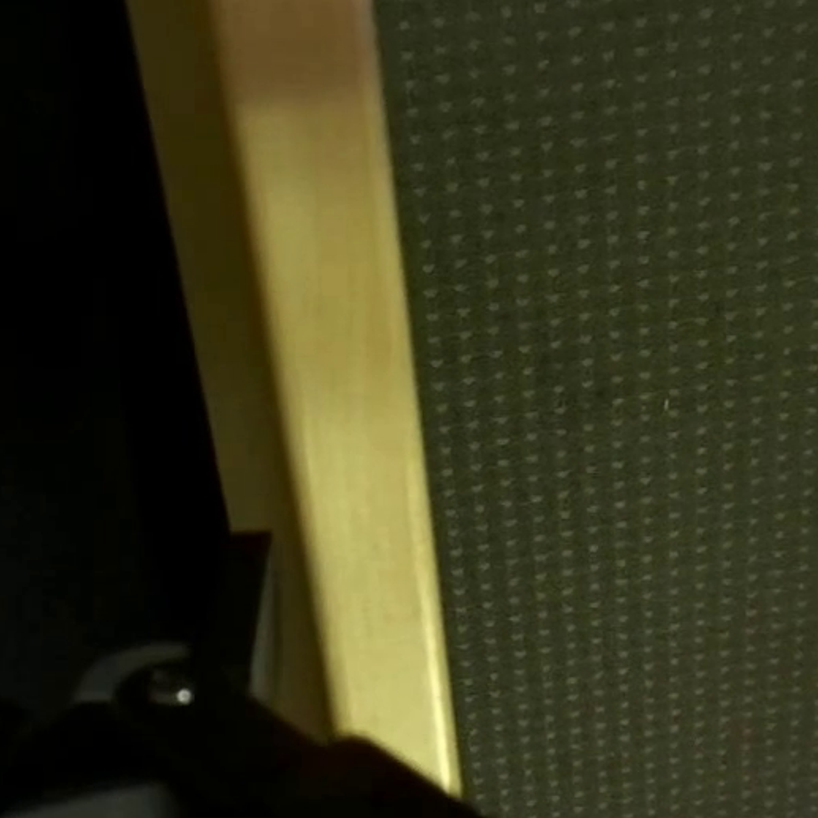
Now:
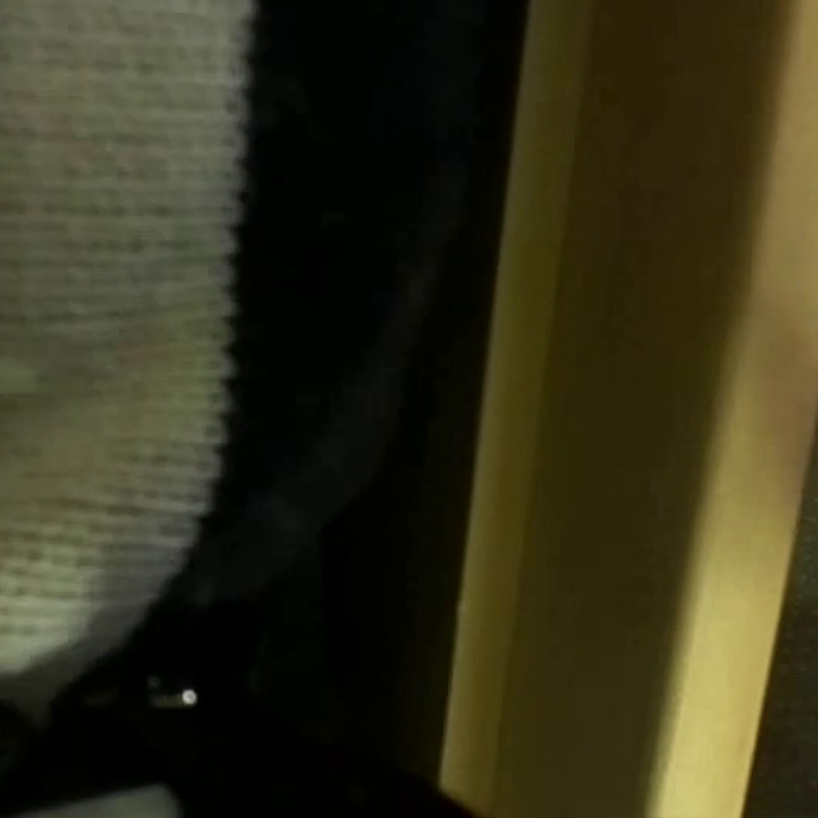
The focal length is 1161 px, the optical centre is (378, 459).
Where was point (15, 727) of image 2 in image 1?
on the gripper
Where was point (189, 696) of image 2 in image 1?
on the gripper
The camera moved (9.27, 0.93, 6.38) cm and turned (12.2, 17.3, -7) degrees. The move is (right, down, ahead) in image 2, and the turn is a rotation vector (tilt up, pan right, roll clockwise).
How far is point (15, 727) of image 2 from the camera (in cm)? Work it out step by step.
Match in image 1: it moves with the camera, so can't triangulate
Depth ≈ 11.0 cm
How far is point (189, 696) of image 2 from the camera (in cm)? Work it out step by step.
Match in image 1: it moves with the camera, so can't triangulate
Depth ≈ 11.6 cm
